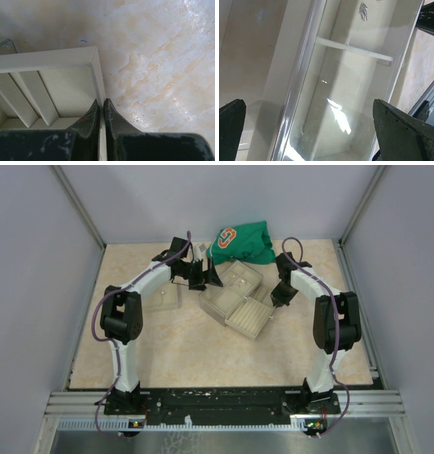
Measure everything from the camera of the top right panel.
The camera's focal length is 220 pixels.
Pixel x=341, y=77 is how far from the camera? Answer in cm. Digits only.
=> 19.9
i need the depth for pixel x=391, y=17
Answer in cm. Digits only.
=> 22.1
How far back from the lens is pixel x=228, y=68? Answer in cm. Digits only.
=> 20.1
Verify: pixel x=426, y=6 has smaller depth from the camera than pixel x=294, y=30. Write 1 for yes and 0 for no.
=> 0
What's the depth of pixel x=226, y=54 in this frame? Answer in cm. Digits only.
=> 19.5
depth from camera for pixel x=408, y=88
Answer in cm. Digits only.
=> 53.4
